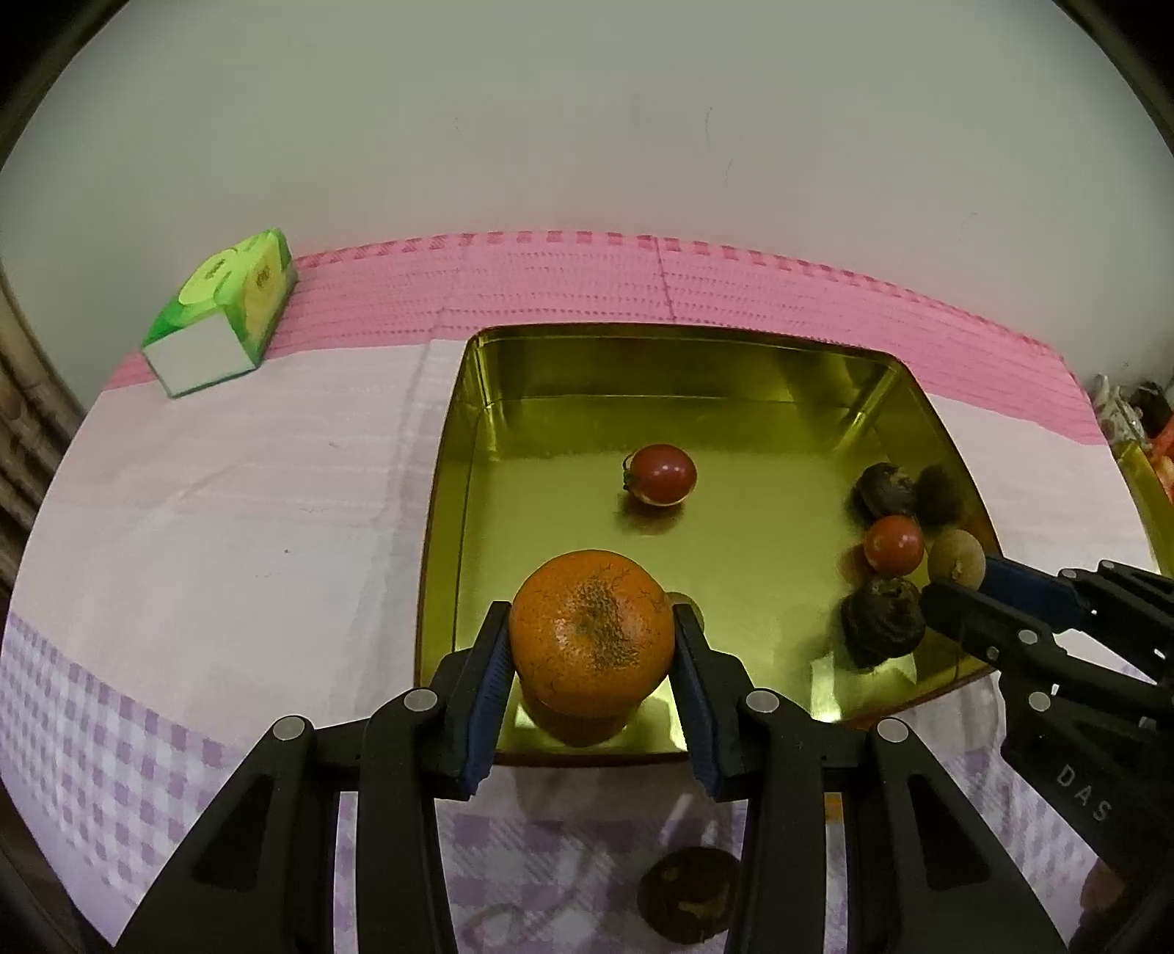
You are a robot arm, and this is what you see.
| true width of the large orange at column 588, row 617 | 0.039 m |
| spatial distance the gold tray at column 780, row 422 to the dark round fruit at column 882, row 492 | 0.071 m |
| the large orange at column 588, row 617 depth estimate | 0.097 m |
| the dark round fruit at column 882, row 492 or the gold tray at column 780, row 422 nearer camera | the dark round fruit |
